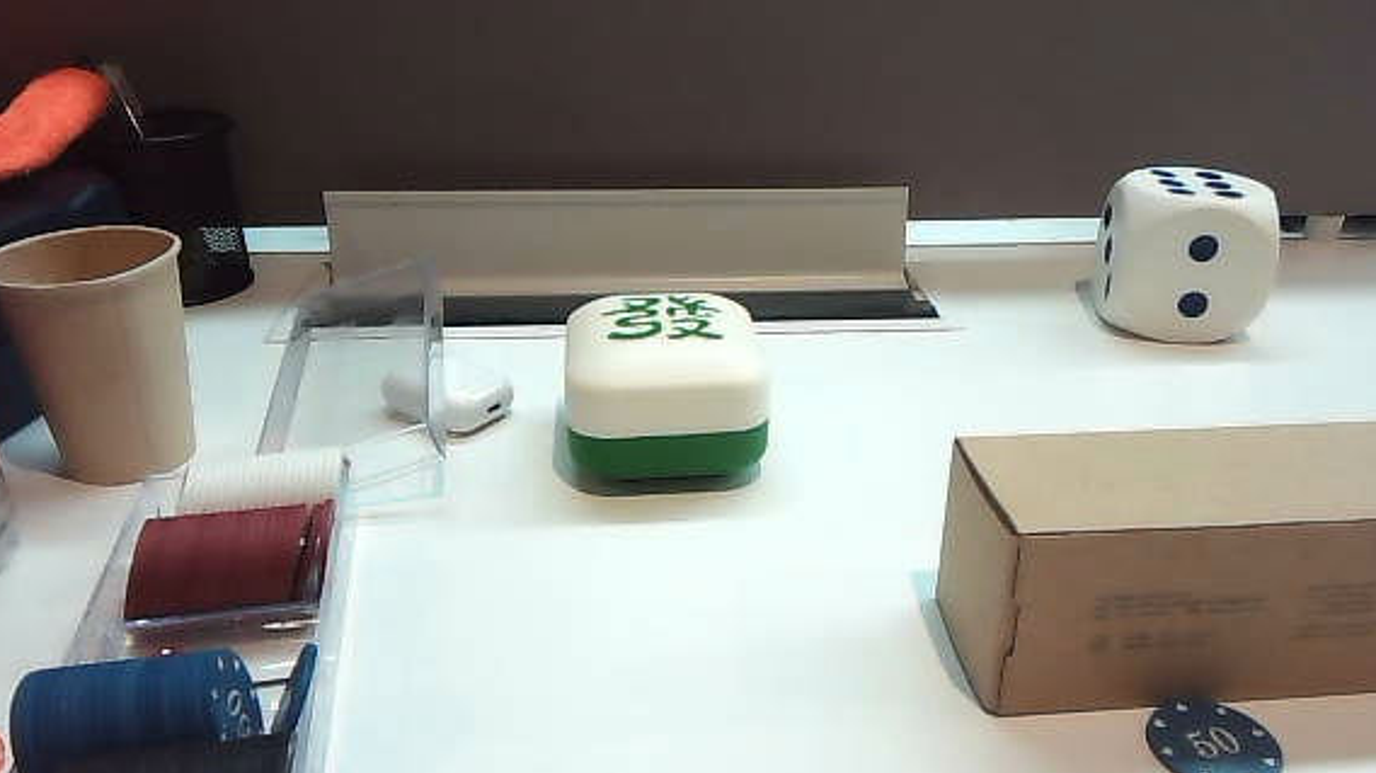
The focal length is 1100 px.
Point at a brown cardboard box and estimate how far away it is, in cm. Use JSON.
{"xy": [1297, 558], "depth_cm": 33.2}
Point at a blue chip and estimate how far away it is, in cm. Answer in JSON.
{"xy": [1205, 740], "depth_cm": 33.4}
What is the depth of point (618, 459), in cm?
45.6
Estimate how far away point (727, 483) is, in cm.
47.4
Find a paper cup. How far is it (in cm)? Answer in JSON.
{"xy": [86, 296], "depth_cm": 42.8}
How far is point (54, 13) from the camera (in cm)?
63.8
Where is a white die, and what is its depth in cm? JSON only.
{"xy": [1188, 231], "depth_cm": 59.2}
